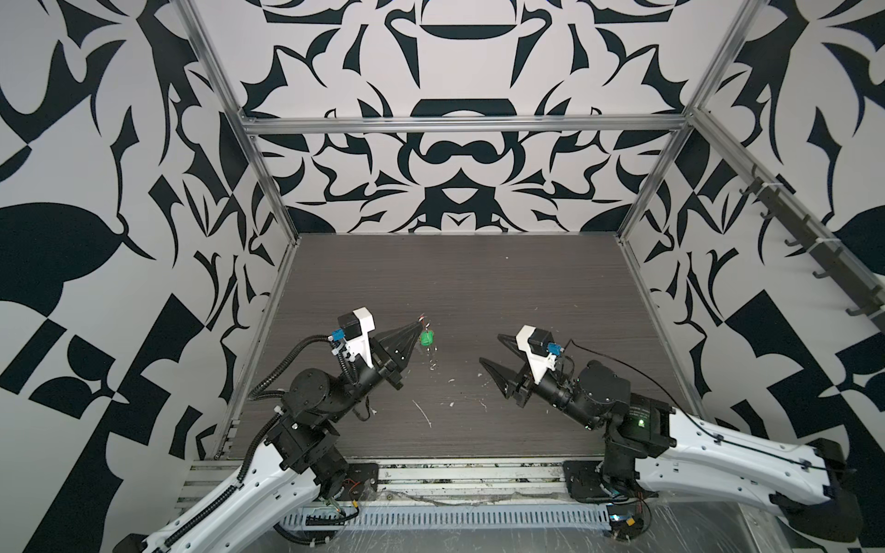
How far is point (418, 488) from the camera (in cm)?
74.2
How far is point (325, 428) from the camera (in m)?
0.532
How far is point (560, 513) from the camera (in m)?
0.718
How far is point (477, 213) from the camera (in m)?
1.221
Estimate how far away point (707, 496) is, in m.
0.563
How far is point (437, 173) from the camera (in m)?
1.096
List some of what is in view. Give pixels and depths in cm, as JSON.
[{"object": "white slotted cable duct", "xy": [555, 516], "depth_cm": 71.6}, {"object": "aluminium base rail", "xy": [472, 483], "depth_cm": 75.8}]
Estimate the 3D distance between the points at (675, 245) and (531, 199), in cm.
44.2
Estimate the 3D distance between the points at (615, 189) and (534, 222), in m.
0.275
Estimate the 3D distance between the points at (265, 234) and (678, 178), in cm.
125.5
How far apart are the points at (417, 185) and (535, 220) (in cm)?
43.7
